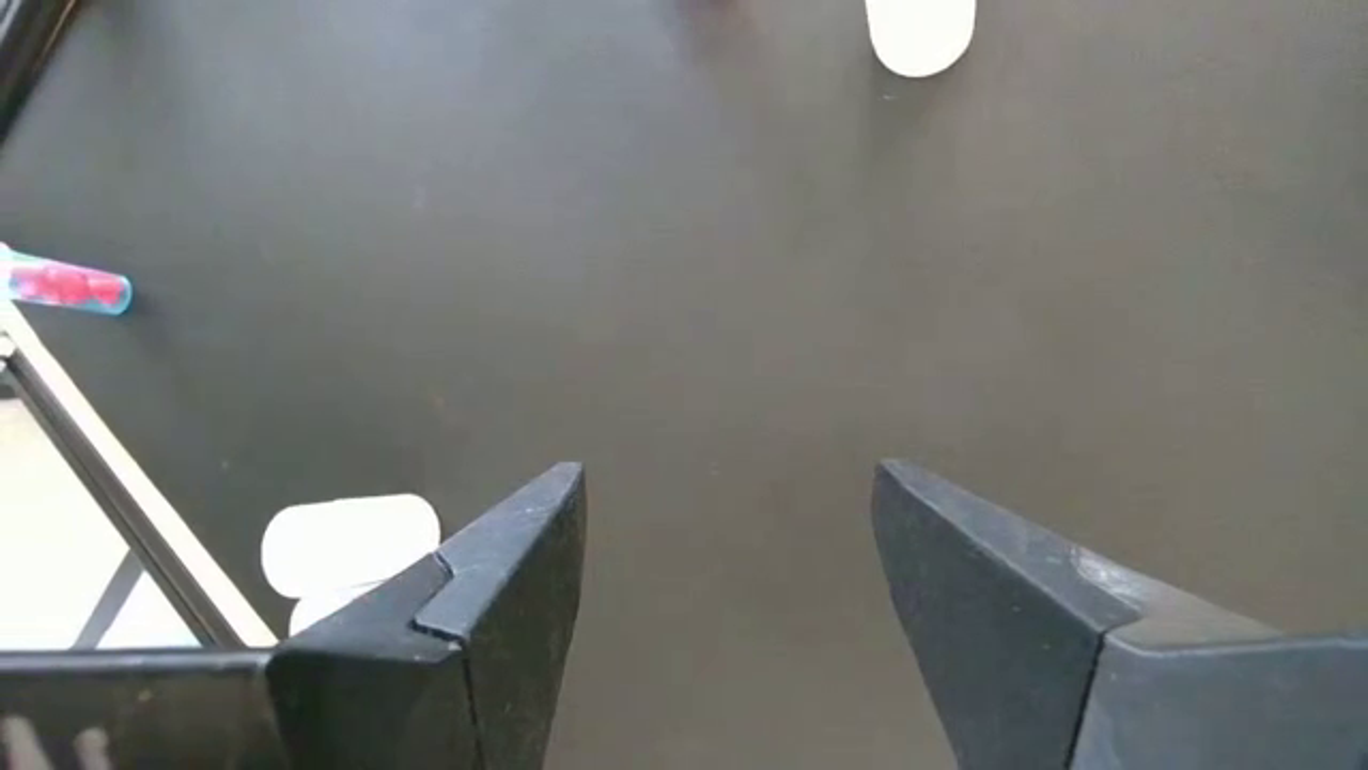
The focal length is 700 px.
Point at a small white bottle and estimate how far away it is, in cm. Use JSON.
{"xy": [905, 33], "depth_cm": 22.2}
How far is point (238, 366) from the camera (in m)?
0.351
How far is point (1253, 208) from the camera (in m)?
0.206
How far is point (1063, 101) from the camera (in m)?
0.227
